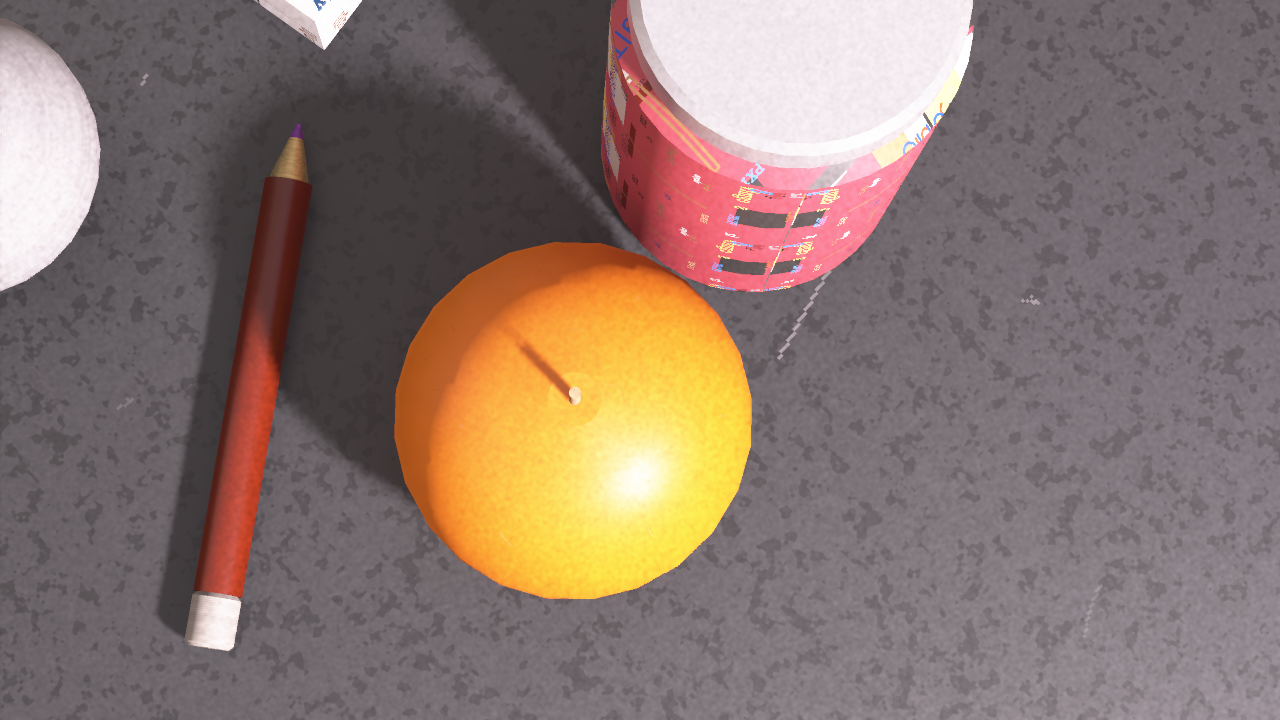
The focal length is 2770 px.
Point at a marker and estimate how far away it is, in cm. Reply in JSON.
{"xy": [250, 401], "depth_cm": 64.9}
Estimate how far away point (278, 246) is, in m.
0.655
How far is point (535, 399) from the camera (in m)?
0.589
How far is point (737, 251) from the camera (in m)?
0.614
